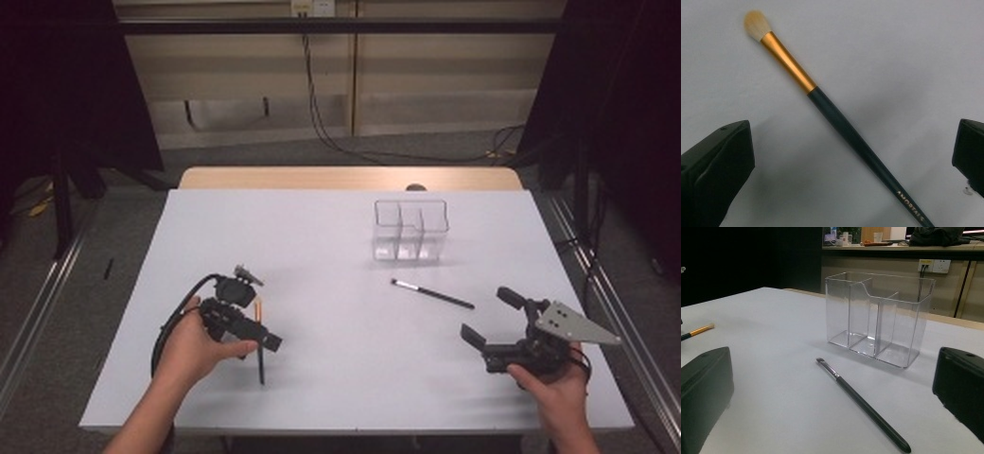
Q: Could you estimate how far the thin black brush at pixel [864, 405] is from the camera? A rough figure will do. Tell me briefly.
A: I'd estimate 20cm.
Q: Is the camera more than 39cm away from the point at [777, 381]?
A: No.
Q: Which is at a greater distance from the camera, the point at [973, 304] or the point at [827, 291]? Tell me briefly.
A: The point at [973, 304] is farther.
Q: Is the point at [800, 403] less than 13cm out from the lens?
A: No.
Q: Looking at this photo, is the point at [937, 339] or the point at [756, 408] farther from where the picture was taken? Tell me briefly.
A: The point at [937, 339], by depth.
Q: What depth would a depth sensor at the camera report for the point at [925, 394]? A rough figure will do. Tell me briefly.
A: The depth is 22cm.
